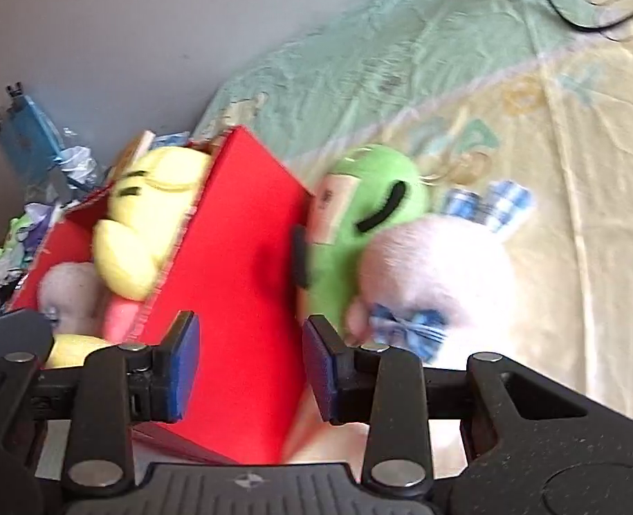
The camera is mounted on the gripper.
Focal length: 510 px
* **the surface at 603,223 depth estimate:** 25.4 cm
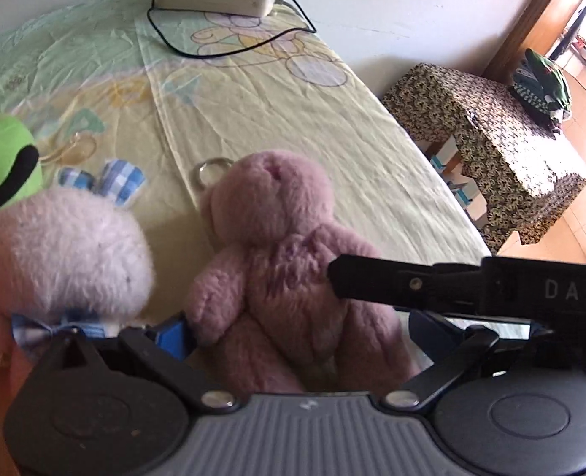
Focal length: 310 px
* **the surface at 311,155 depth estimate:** 22.6 cm
